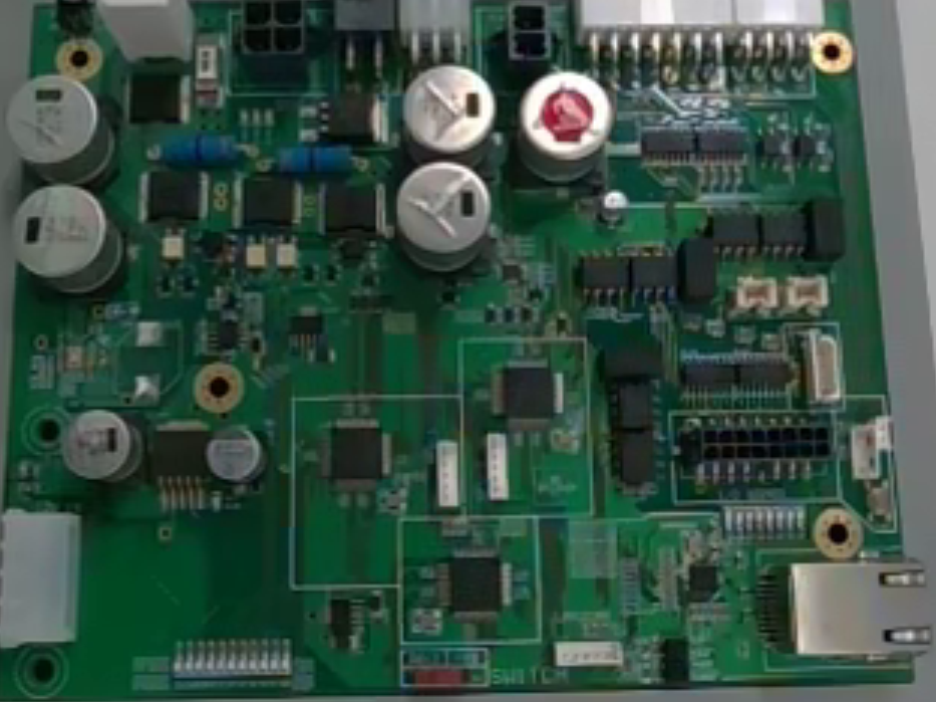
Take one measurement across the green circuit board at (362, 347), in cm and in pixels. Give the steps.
Actual size ≈ 16.7 cm
Opposite edges: (14, 353), (881, 340)
Size in pixels = sqrt((881 - 14)^2 + (353 - 340)^2) = 867 px
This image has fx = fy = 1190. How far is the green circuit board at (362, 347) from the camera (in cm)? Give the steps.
Depth = focal length * actual size / size in pixels = 1190 * 16.7 / 867 = 22.9 cm
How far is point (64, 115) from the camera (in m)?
0.221
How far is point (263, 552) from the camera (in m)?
0.218
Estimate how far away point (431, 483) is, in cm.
22.2
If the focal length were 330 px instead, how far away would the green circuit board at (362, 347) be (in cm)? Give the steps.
Depth = focal length * actual size / size in pixels = 330 * 16.7 / 867 = 6.4 cm
